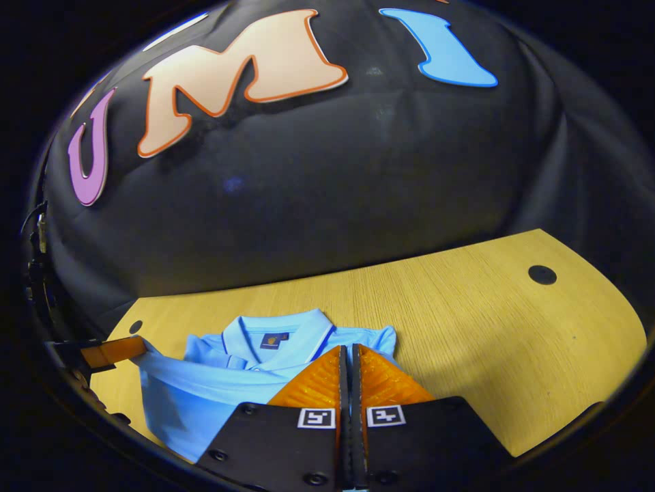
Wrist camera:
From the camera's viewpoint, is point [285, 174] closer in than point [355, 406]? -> No
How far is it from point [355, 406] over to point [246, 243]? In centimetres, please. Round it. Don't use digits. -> Thirty-three centimetres
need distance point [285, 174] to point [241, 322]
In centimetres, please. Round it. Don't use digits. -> Twenty-six centimetres
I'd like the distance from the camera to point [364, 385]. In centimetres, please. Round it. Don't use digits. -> Nine centimetres
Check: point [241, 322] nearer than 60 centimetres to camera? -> Yes
